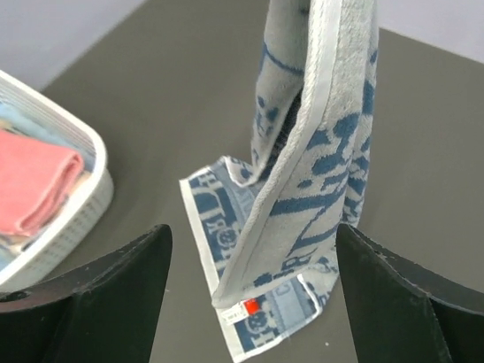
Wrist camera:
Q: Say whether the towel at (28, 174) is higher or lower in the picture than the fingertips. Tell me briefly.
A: In the picture, the towel at (28, 174) appears higher than the fingertips.
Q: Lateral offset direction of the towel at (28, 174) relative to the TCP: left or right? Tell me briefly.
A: The towel at (28, 174) is positioned to the gripper's left.
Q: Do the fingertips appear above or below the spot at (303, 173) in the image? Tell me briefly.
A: The fingertips appear below the spot at (303, 173) in the image.
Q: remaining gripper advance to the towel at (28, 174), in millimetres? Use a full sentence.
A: Projected onto the approach axis, the distance from the fingertips to the towel at (28, 174) comes to 193 mm.
